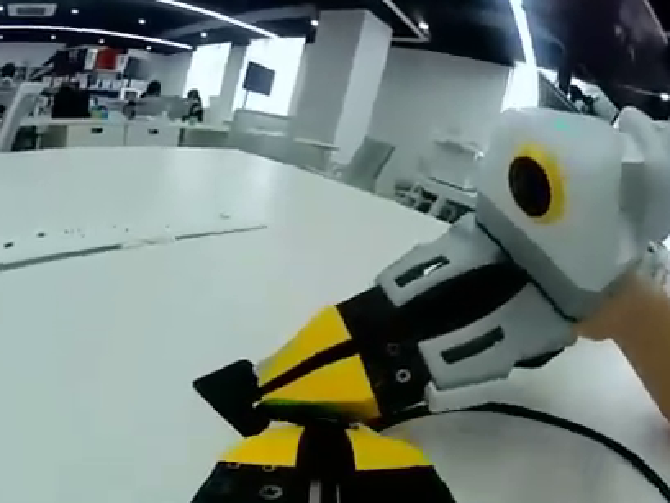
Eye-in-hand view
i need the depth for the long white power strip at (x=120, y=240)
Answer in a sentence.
From the lens, the long white power strip at (x=120, y=240) is about 25.2 centimetres away.
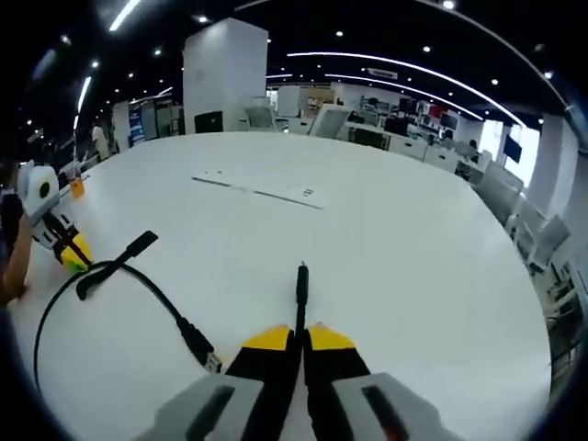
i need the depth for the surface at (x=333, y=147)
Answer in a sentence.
From the lens, the surface at (x=333, y=147) is about 62.5 centimetres away.
